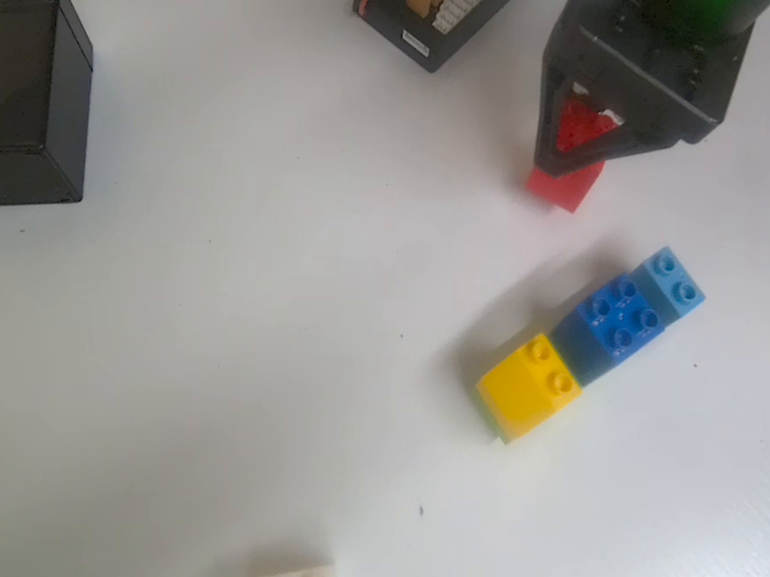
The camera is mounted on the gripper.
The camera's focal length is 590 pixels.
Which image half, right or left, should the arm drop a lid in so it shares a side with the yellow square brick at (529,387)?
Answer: Right.
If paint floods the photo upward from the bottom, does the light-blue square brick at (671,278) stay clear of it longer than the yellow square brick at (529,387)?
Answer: Yes.
